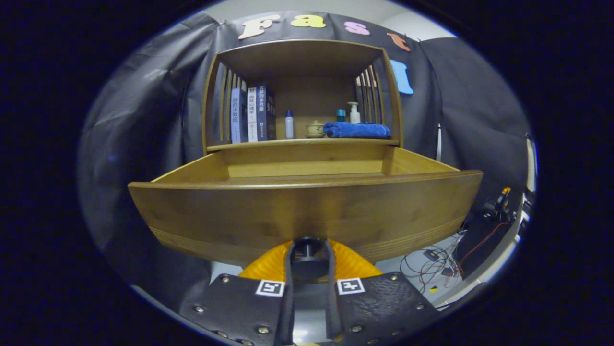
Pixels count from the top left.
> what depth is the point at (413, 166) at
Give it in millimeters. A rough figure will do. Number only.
282
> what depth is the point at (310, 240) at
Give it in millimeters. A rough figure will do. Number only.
134
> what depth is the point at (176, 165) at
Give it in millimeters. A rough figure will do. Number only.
532
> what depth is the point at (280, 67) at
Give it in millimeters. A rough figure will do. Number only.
479
